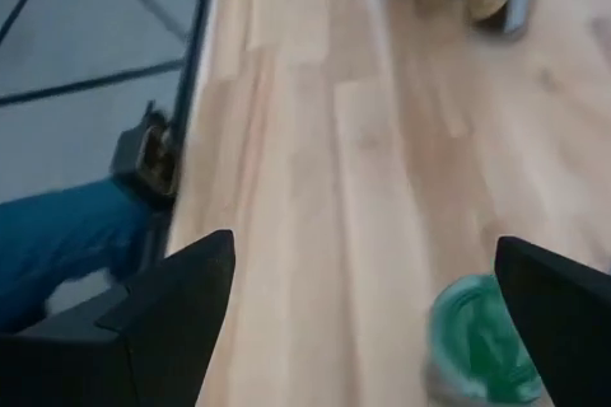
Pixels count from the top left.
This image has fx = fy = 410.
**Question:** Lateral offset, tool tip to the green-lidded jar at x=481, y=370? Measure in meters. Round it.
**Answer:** Probably 0.04 meters to the right.

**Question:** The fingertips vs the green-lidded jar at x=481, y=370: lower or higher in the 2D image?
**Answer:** The fingertips are higher in the 2D image.

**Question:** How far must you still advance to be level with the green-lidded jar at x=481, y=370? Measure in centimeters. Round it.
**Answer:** 1 centimeter along the approach axis.

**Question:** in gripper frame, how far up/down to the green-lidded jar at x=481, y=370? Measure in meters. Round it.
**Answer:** It's 0.05 meters down.

